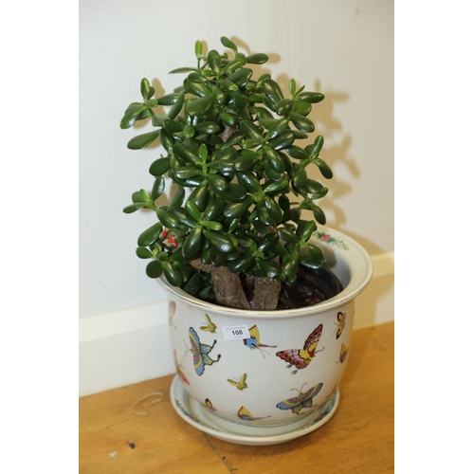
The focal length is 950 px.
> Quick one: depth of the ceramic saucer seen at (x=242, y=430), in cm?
152.3 centimetres
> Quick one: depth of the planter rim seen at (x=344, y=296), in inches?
56.3 inches
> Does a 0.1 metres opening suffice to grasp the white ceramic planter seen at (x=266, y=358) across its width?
No
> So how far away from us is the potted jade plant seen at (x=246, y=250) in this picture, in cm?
144.0 centimetres
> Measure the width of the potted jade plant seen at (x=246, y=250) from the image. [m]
0.315 metres
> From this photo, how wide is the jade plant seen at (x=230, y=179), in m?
0.300 metres
